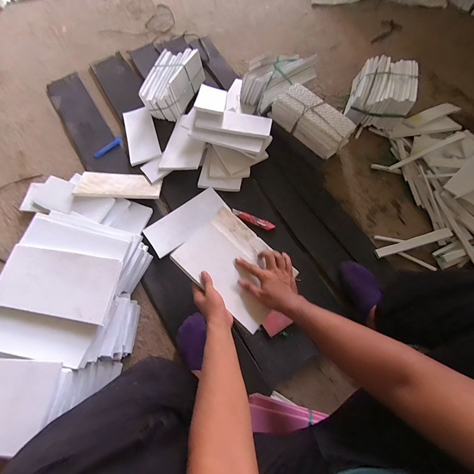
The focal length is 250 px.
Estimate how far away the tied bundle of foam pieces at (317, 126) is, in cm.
93.6
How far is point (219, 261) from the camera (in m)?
0.62
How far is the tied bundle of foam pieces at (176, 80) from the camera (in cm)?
107.4
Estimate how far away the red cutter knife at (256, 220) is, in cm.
88.0
